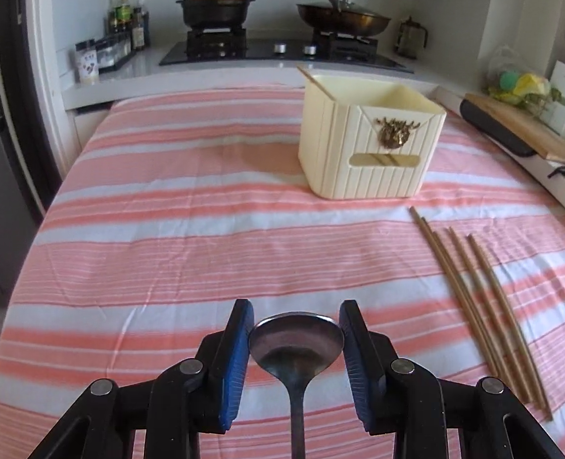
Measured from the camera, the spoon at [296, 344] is 10 cm away.
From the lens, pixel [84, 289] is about 25 cm away.
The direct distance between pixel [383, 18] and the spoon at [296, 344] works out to 103 cm.
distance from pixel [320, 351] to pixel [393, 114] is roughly 28 cm
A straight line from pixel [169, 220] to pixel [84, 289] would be 12 cm long.
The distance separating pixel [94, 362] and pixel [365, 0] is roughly 146 cm.
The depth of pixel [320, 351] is 11 cm.
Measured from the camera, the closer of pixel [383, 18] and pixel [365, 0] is pixel [383, 18].
